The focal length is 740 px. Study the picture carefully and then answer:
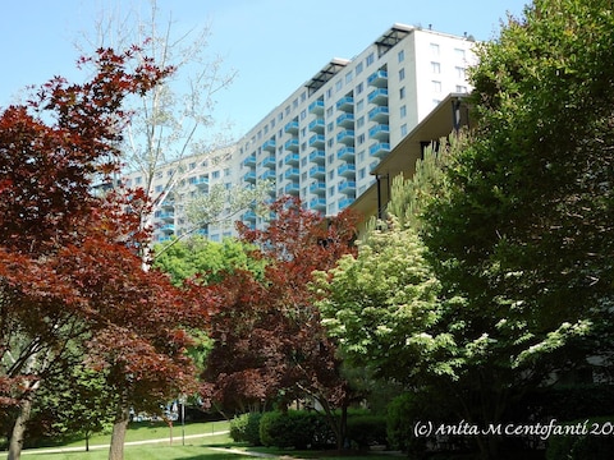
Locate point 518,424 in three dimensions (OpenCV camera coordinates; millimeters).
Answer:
(5212, 4806, 18334)

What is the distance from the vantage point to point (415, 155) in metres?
30.5

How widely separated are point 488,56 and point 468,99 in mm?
792

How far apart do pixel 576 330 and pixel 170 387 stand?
887cm

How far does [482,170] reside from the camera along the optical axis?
1044 centimetres

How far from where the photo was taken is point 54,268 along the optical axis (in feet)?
27.2

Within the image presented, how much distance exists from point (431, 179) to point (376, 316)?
18.6 ft

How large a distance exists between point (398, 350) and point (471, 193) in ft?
23.3

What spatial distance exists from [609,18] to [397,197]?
15.2 metres

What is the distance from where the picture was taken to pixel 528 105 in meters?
9.27

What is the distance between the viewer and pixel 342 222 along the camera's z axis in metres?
25.7

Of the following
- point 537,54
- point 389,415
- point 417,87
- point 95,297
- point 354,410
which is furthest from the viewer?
point 417,87

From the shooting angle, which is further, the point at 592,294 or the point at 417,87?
the point at 417,87

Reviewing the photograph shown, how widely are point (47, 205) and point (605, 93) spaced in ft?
21.6

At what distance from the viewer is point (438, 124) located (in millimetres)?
27138

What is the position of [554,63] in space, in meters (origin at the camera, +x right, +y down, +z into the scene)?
(2.83, -1.91, 8.54)

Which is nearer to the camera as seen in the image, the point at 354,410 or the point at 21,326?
the point at 21,326

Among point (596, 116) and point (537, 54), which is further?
point (537, 54)

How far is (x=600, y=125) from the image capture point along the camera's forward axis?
356 inches

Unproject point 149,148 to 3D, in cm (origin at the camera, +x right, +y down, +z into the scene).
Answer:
(-460, -237, 2137)

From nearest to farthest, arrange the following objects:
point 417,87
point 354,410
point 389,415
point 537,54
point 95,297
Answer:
point 95,297 → point 537,54 → point 389,415 → point 354,410 → point 417,87

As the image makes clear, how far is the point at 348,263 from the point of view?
18.4m

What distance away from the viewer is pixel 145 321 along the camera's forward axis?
9.27 meters
